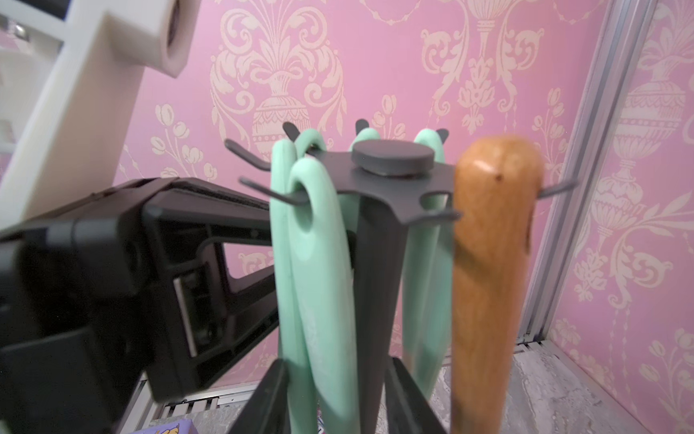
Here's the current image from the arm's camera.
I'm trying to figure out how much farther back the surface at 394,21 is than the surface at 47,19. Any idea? Seen from the camera, the surface at 394,21 lies further off than the surface at 47,19 by about 28.3 centimetres.
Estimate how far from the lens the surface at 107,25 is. The range from the camera to the surface at 107,25 is 7.0 centimetres.
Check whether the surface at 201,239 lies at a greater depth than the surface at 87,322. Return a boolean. True
